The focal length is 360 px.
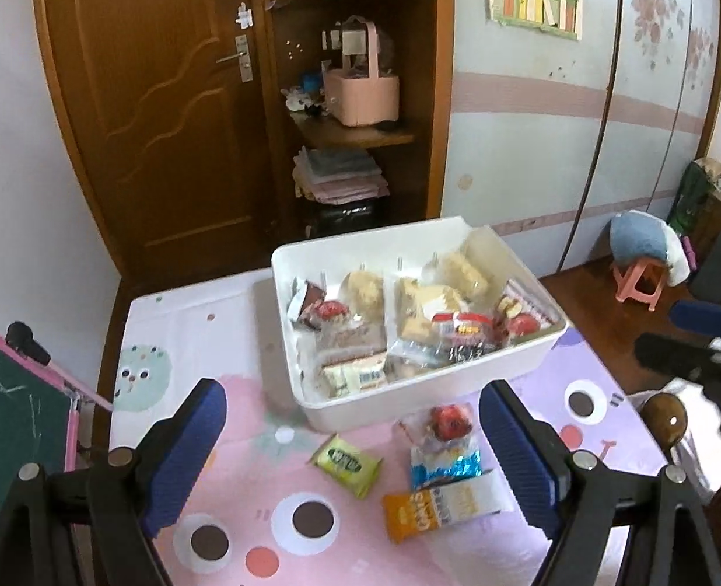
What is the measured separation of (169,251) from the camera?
1515 millimetres

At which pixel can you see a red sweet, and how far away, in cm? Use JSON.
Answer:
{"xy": [444, 424], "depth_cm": 34.5}

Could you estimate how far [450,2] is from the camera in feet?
2.04

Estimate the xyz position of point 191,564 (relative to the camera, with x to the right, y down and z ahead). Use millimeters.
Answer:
(-168, 275, 255)

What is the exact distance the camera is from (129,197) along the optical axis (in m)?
1.28

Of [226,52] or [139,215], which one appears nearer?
[226,52]

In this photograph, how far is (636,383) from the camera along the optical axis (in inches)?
43.96

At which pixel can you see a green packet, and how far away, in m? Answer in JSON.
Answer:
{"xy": [346, 465], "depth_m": 0.332}

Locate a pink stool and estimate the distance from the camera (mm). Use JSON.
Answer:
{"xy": [640, 284], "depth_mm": 1422}

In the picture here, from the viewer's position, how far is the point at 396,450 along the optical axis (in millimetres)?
359

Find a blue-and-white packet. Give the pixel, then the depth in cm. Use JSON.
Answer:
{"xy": [445, 465], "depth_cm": 31.9}

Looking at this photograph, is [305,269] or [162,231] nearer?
[305,269]

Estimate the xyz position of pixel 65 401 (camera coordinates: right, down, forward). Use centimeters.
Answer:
(-55.6, 20.9, 48.4)

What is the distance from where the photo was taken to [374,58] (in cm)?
83.2

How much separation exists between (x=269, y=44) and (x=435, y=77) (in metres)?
0.73

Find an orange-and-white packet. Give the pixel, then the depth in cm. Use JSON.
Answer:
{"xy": [444, 512], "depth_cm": 28.9}

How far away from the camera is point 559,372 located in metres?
0.42

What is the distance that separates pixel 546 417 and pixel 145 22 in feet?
5.18

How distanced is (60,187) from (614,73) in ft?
6.95

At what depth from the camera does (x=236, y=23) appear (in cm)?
98.5

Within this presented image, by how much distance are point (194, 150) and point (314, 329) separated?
3.942 feet

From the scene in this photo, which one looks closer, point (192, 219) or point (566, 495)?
point (566, 495)

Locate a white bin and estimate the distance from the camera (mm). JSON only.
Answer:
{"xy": [351, 412], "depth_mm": 339}
